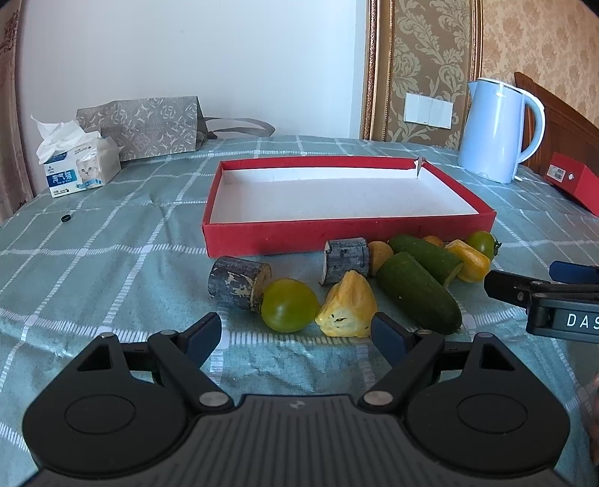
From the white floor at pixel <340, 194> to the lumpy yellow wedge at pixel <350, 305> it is 22.1 cm.
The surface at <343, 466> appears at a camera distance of 4.0 cm.
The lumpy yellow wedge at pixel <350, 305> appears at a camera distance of 16.3 cm.
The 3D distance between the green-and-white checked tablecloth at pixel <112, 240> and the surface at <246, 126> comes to 45.5 cm.
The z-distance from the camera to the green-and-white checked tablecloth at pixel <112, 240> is 25.8 cm.
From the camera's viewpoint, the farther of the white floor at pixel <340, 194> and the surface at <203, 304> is the white floor at pixel <340, 194>.
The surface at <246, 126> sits 60.8 cm from the camera.
